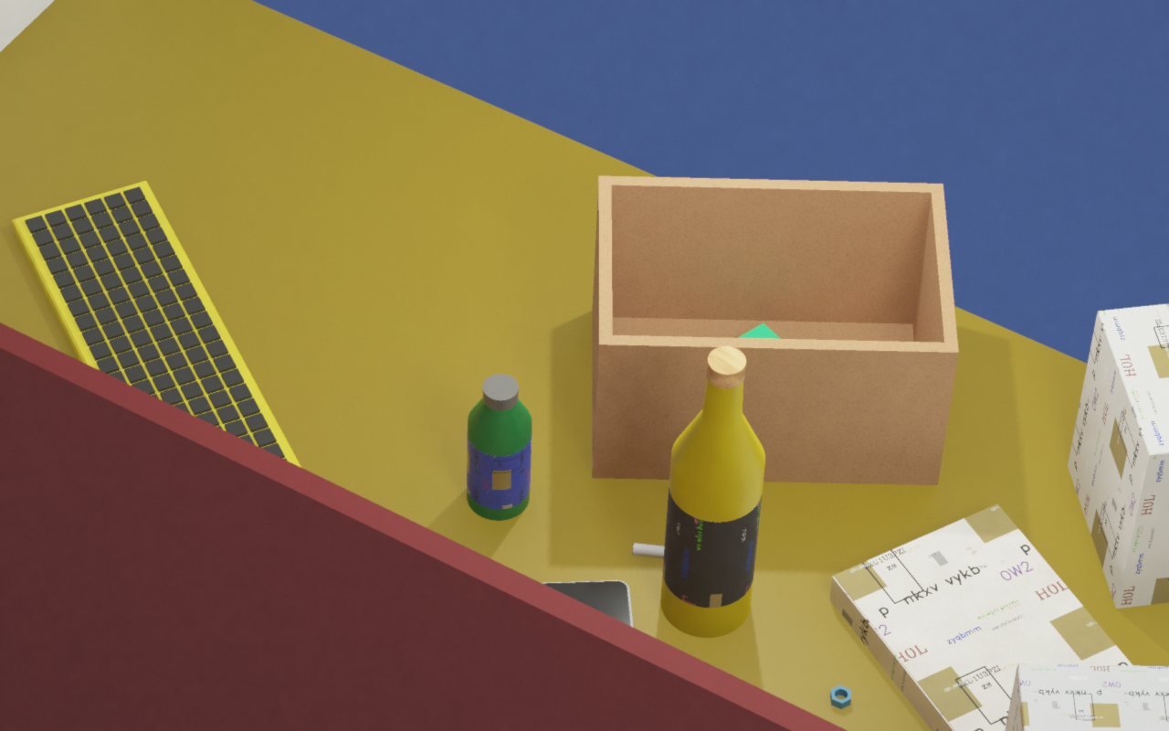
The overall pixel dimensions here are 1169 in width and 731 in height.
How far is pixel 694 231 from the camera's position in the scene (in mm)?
3259

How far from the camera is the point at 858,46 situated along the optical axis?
183.52 inches

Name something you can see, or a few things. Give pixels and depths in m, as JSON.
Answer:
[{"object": "bottle", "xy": [713, 509], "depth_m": 2.977}]

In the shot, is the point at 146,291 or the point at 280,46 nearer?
the point at 146,291

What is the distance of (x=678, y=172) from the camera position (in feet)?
14.76

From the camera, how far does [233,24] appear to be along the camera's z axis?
3592mm

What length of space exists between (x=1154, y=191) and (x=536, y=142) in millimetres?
1248

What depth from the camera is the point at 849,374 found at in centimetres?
311.6

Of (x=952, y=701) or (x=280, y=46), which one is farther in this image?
(x=280, y=46)

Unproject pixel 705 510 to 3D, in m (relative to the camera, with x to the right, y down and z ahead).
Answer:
(0.097, 0.116, 2.980)

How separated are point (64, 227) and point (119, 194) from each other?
64 millimetres

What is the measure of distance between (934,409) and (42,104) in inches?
36.62

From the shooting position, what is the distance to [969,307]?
436.0 cm

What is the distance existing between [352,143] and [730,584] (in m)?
0.67

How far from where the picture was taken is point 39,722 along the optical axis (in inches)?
119.12

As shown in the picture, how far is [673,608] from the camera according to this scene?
309.0cm

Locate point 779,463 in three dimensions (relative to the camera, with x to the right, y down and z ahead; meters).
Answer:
(0.168, 0.085, 3.200)

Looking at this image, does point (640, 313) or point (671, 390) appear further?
point (640, 313)
